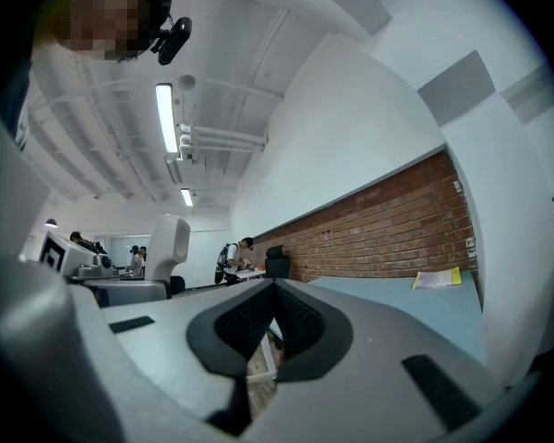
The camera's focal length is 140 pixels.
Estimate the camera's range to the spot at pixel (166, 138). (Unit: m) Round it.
1.48 meters
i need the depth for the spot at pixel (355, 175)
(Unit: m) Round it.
0.84 meters
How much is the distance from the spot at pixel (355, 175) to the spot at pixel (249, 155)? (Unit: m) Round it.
2.48 meters
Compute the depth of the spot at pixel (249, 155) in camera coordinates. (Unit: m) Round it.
2.73 meters
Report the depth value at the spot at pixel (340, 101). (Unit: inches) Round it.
32 inches
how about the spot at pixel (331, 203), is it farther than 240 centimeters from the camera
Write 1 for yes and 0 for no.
0
